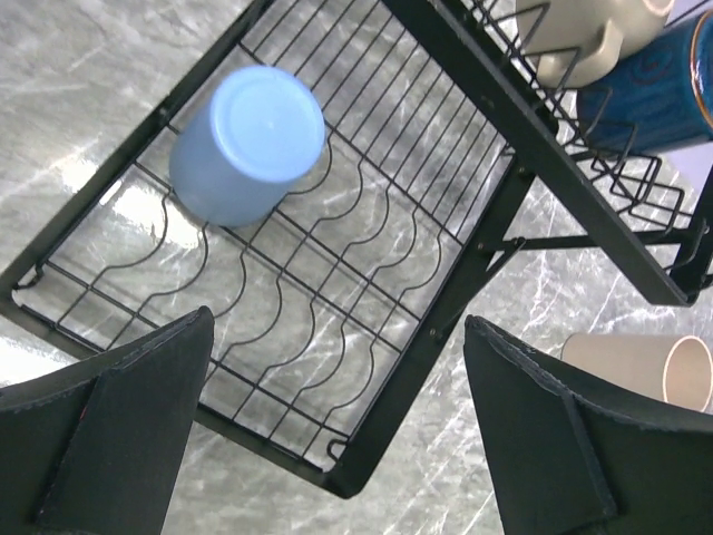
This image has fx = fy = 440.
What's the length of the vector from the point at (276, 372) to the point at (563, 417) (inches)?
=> ~12.7 inches
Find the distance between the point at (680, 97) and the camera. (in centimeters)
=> ~21.0 centimeters
